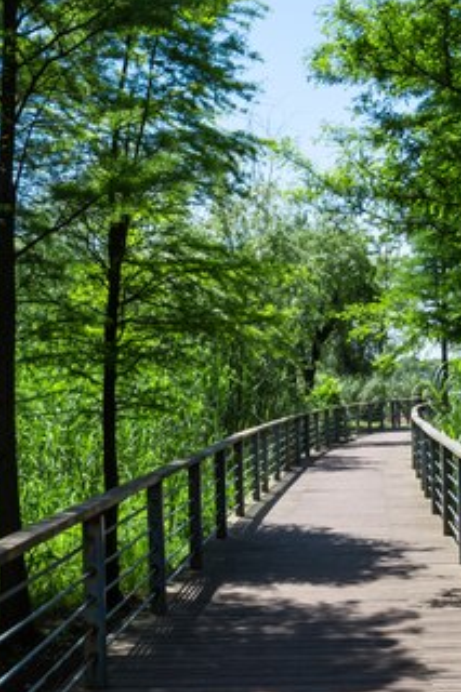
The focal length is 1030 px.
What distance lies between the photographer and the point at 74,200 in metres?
9.07

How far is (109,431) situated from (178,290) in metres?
1.60

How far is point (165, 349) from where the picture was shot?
10839 millimetres

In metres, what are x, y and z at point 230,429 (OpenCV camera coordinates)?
(0.01, 1.48, 18.36)

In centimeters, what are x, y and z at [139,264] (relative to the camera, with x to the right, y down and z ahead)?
(-91, -82, 1053)

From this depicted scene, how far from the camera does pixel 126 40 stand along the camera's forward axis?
9641 mm

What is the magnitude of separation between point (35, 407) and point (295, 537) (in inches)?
197

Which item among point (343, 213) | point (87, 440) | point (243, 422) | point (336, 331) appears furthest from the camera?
point (336, 331)

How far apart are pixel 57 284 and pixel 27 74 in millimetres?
2060

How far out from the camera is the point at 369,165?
6.44 m

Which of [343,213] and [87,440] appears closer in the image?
[343,213]

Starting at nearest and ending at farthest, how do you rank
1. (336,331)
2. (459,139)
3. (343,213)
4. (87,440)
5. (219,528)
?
(459,139) → (343,213) → (219,528) → (87,440) → (336,331)

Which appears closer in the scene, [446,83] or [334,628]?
[446,83]

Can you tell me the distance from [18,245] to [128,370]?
1.70 meters

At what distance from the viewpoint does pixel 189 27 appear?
32.8ft

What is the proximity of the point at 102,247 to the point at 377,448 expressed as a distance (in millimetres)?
16054

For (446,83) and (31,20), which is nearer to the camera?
(446,83)

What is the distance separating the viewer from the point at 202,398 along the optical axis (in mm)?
16898

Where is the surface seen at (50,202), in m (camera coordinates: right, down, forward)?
(-1.57, -1.27, 9.24)

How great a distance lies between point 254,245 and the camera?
81.3ft

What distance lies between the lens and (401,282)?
24.0 feet

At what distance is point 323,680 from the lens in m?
5.72

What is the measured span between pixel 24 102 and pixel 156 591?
4.26 m
